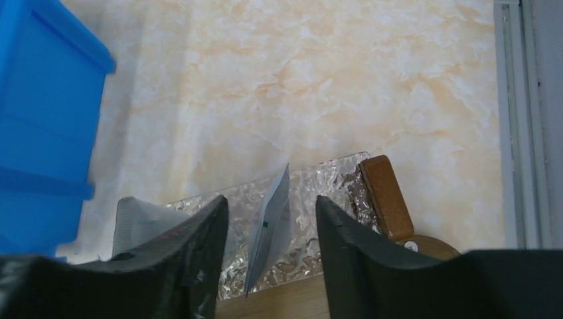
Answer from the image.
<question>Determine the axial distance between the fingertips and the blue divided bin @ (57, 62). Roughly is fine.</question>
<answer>0.14 metres</answer>
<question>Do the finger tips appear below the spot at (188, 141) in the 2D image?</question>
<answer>yes</answer>
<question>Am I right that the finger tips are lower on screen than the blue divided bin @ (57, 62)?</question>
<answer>yes</answer>
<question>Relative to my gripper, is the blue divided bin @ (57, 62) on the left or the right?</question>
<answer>left</answer>
